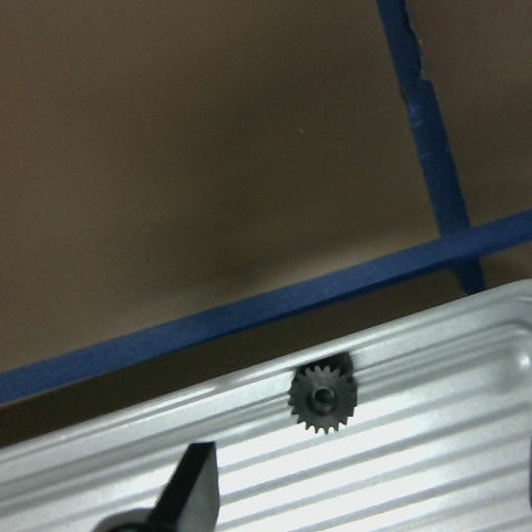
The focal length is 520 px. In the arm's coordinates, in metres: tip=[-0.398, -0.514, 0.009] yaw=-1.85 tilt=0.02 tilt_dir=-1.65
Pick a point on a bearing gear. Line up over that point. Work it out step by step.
Bearing gear: pixel (324, 394)
Spot straight below the gripper: (367, 434)
Error right in the picture ≈ -0.014 m
Error up in the picture ≈ 0.018 m
Picture right, in the arm's axes = (cos(yaw), sin(yaw)) = (cos(-1.85), sin(-1.85)) = (-0.276, -0.961)
Picture up, in the arm's axes = (-sin(yaw), cos(yaw)) = (0.961, -0.276)
Move = error right × picture right + error up × picture up = -0.014 × (-0.276, -0.961) + 0.018 × (0.961, -0.276) = (0.021, 0.008) m
Target = tip + move = (-0.398, -0.514) + (0.021, 0.008) = (-0.377, -0.506) m
Length of the move = √(0.021² + 0.008²) = 0.022 m
Lined up before moving (within 0.02 m)? 0.022 ≥ 0.02, so no
